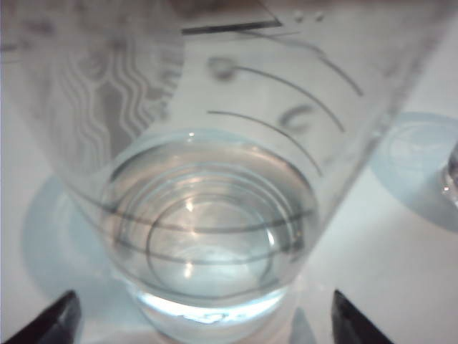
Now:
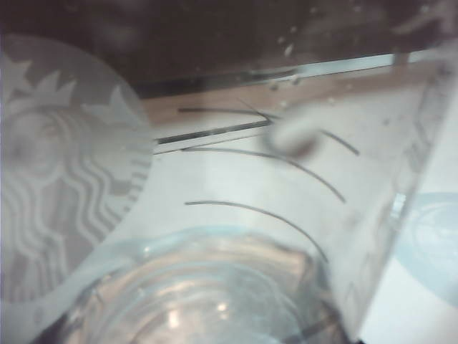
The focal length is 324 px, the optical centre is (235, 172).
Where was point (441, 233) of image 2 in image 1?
[413, 148]
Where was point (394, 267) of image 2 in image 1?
[366, 172]
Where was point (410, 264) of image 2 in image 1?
[379, 170]
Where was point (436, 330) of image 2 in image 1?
[387, 220]
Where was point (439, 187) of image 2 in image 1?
[423, 107]
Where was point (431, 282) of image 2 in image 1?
[392, 186]
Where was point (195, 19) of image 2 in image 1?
out of view
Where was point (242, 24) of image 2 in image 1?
out of view
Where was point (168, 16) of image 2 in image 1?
out of view
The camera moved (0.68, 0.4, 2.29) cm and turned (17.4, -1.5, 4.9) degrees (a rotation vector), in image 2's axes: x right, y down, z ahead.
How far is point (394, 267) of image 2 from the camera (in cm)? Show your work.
Same point in image 1: (366, 172)
Lens distortion: small
Without the rotation = (366, 172) rotated by (-17.4, 1.5, -4.9) degrees = (386, 261)
Disparity in x = 386 - 394 = -8 px, too small to triangulate
Depth ≈ 15.6 cm
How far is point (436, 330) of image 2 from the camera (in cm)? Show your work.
Same point in image 1: (387, 220)
Lens distortion: small
Without the rotation = (387, 220) rotated by (-17.4, 1.5, -4.9) degrees = (421, 314)
Disparity in y = 314 - 330 = -16 px
Pixels from centre = 314 - 172 = 142 px
Depth = (focal length * move down - pixels from centre * move ahead) / disparity = (324 * 0.4 - 142 * 2.29) / (-16) = (129.6 - 325.18) / (-16) = -195.58 / (-16) = 12.2 cm
